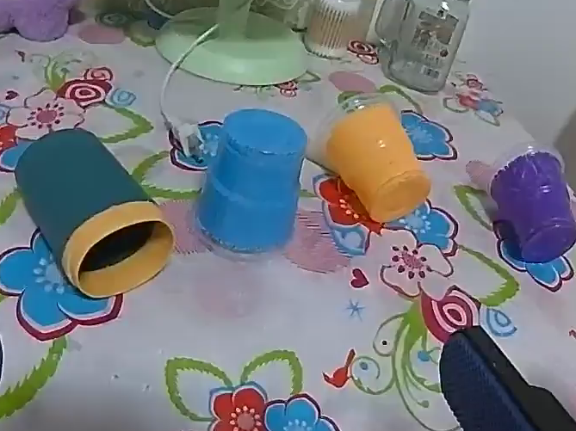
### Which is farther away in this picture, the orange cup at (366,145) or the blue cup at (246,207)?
The orange cup.

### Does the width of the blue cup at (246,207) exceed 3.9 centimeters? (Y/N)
Y.

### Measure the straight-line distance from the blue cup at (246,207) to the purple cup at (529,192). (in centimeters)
23.3 centimeters.

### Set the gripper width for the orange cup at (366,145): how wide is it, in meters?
0.060 meters.

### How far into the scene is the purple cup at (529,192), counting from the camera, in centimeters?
36.7 centimeters.

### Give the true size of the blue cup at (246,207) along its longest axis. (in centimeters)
9.3 centimeters.

